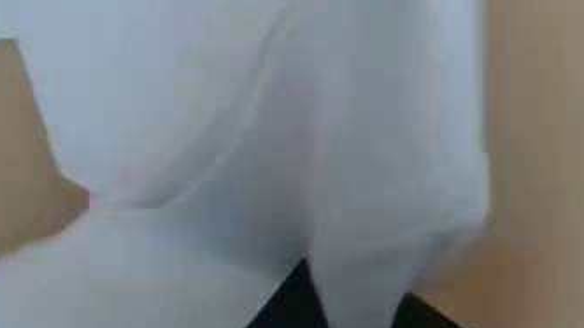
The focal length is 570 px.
Q: sideways offset the white cloth at (x=251, y=100) vs gripper
Give it in centimeters. Roughly is fine.
A: left 2
Q: Suppose you drive the end effector forward by 2 cm. Would you still come up short of the white cloth at (x=251, y=100)?
A: yep
